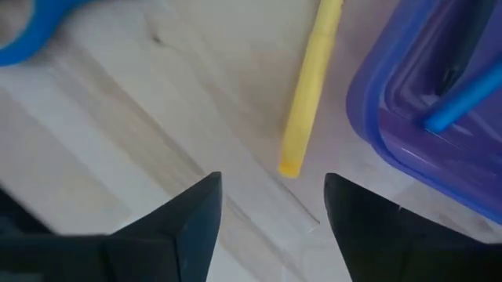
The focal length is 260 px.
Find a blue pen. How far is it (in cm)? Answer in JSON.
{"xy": [464, 100], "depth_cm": 11.3}
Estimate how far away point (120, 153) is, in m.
0.134
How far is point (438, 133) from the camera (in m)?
0.123
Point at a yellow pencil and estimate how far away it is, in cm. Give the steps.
Location: (321, 41)
Endpoints: (297, 84), (322, 90)
Size in pixels = √((322 - 297)² + (90 - 84)²) = 26 px
Physical size ≈ 1.1 cm
Depth = focal length · physical size / size in pixels = 260 · 1.1 / 26 = 11.0 cm
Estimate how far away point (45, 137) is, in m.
0.133
